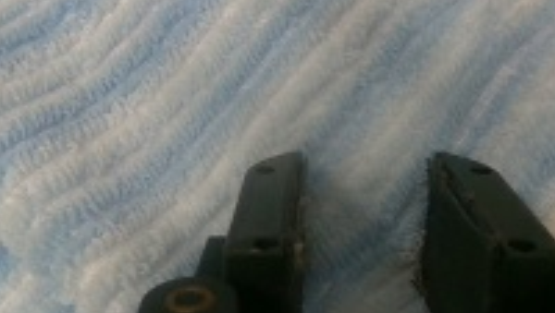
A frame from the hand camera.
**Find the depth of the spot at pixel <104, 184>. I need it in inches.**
approx. 4.2 inches

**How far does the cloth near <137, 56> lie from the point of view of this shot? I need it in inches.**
approx. 4.8 inches

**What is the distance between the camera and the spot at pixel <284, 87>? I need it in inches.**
approx. 4.5 inches

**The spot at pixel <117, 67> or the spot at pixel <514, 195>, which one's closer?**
the spot at pixel <514, 195>

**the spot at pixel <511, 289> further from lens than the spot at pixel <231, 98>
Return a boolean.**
false

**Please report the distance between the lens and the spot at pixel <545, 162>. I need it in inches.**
approx. 3.9 inches

